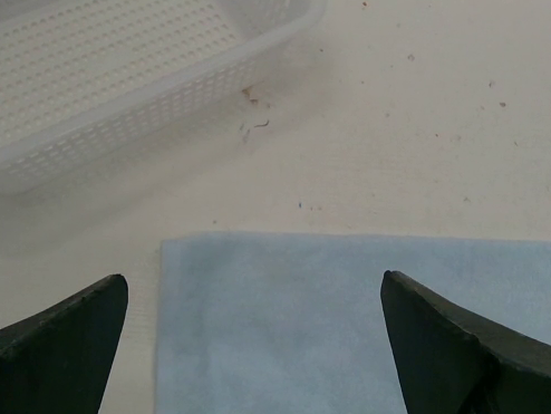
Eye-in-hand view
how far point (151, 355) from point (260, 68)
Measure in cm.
26.3 cm
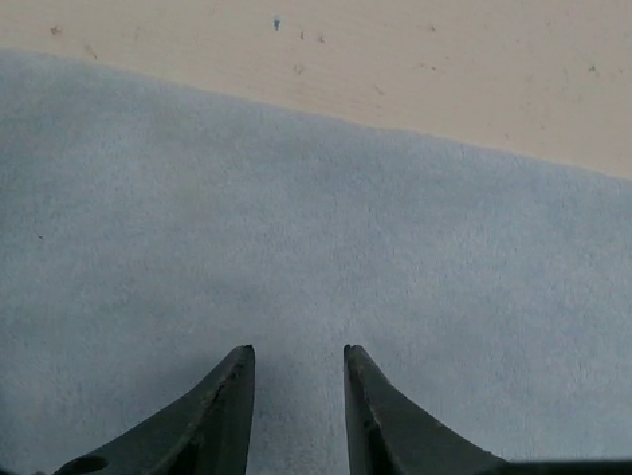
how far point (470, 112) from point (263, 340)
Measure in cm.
13.3 cm
